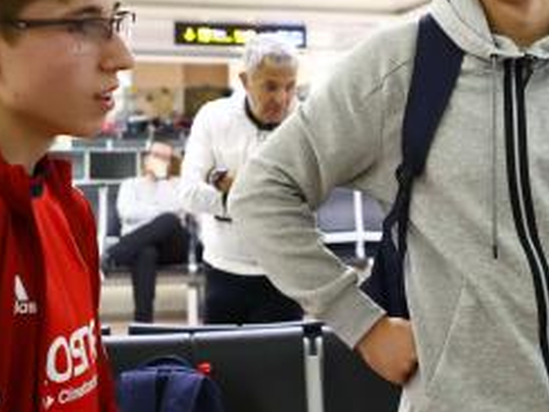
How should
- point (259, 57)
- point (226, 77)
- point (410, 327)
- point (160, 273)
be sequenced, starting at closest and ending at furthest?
1. point (410, 327)
2. point (259, 57)
3. point (160, 273)
4. point (226, 77)

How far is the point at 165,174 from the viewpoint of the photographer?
6.99 meters

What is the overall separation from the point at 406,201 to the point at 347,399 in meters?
1.33

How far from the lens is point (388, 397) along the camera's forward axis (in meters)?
2.78

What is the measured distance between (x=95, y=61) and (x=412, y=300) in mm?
661

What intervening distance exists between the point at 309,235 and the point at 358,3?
17.8 meters

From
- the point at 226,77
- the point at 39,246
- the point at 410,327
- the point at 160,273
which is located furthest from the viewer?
the point at 226,77

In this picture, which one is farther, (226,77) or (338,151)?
(226,77)

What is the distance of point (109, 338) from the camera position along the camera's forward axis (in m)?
2.85

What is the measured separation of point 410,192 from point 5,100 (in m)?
0.67

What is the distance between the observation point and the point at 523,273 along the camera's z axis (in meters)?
1.47

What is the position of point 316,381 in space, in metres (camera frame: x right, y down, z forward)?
(0.13, 0.54, 2.78)

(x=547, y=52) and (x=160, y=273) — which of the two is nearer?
(x=547, y=52)

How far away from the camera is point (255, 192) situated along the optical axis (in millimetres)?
1741

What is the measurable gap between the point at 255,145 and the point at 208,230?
478 millimetres

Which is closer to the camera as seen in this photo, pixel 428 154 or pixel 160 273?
pixel 428 154

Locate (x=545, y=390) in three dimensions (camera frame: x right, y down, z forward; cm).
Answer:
(45, 31, 143)

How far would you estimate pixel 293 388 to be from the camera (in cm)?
278

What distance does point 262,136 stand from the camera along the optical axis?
4072mm

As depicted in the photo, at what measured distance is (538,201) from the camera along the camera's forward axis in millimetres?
1477

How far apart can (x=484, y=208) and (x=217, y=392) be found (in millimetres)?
1281

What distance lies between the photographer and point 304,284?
1.73 m

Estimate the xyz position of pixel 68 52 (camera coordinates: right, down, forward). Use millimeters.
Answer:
(-301, -231, 1417)
